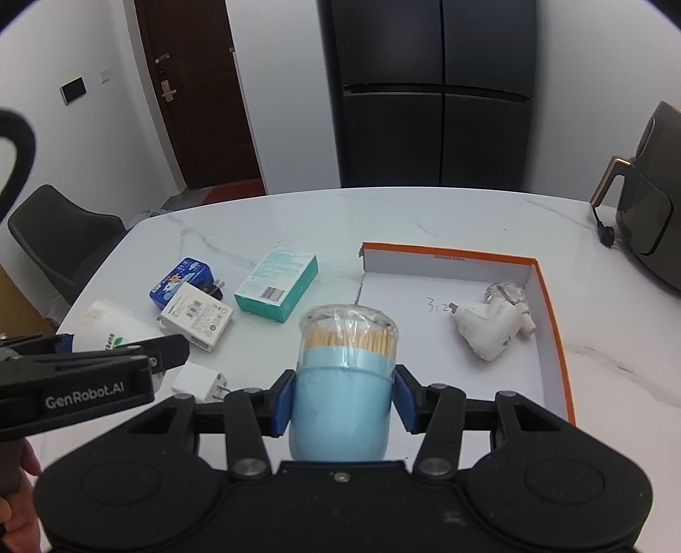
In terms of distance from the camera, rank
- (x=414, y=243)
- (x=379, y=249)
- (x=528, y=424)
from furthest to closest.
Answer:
(x=414, y=243), (x=379, y=249), (x=528, y=424)

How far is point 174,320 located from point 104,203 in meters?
1.867

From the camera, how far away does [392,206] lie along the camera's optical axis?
0.546 metres

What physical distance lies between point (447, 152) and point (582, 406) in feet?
4.025

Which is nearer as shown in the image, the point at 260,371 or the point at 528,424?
the point at 528,424

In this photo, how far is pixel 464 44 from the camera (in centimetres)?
85.4

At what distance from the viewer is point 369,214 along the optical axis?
534mm

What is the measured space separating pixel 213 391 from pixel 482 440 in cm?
27.3

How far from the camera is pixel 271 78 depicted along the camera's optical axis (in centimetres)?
99.8

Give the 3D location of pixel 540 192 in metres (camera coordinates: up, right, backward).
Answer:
(0.487, 0.889, -1.173)

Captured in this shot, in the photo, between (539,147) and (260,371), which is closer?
(260,371)

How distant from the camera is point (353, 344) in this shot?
0.119 metres

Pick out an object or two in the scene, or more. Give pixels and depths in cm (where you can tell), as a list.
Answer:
- orange-rimmed box lid (545, 299): 31.2 cm
- white charger (200, 380): 30.7 cm
- white plug adapter (490, 325): 28.9 cm
- cup (111, 327): 14.5 cm
- dark chair (60, 238)
- light blue toothpick jar (343, 374): 11.4 cm

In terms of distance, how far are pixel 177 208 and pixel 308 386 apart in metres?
2.472

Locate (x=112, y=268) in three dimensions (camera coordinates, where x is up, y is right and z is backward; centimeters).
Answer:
(6.4, -47.2, -52.4)

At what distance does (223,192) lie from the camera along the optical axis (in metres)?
2.237

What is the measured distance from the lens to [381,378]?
0.388 feet

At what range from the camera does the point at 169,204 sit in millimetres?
2153
